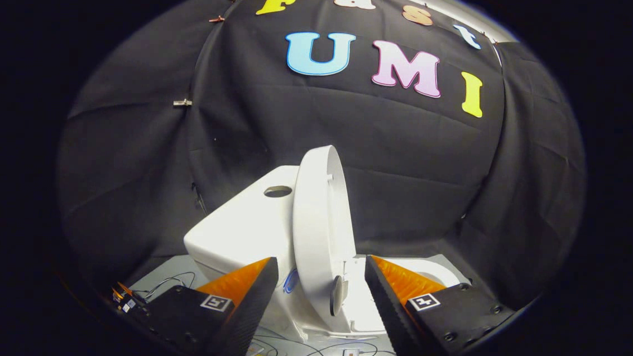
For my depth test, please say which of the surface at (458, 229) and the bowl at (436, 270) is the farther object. the surface at (458, 229)
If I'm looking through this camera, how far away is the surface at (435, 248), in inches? 41.6 inches
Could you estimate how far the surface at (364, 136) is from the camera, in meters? 0.798 meters
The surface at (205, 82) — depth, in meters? 0.726 meters
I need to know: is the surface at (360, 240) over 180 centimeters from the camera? no
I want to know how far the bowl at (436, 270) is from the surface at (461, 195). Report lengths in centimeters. 63.5 centimeters
